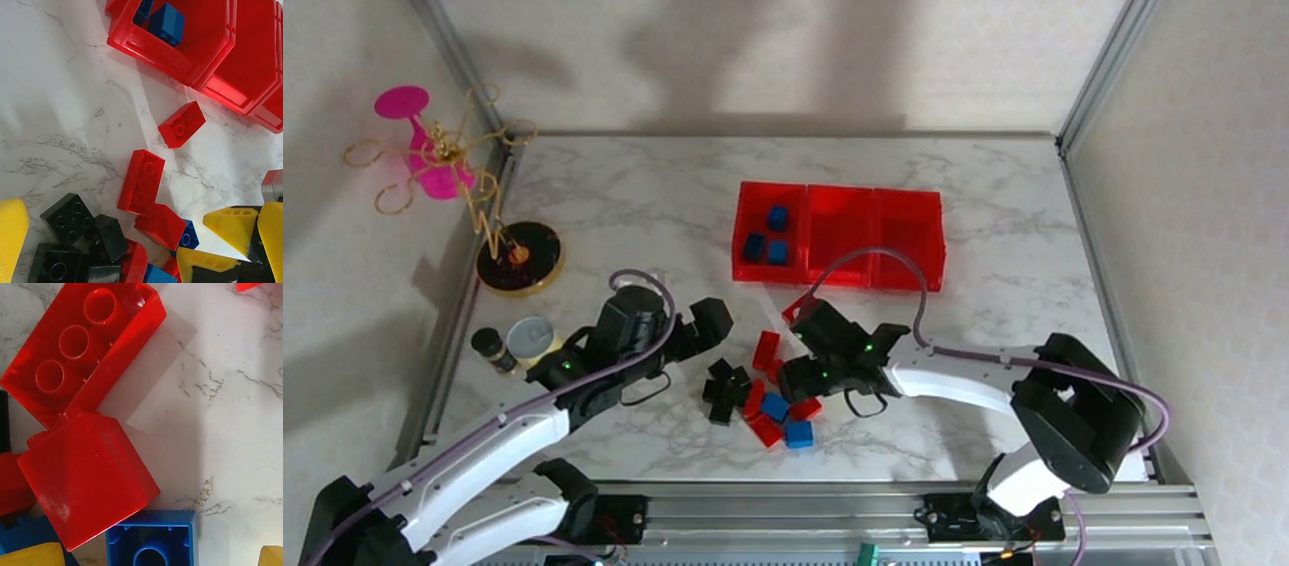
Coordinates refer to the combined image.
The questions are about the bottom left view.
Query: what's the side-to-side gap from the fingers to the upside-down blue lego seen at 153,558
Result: 0.3 cm to the left
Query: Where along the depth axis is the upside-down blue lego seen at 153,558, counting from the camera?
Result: 10.8 cm
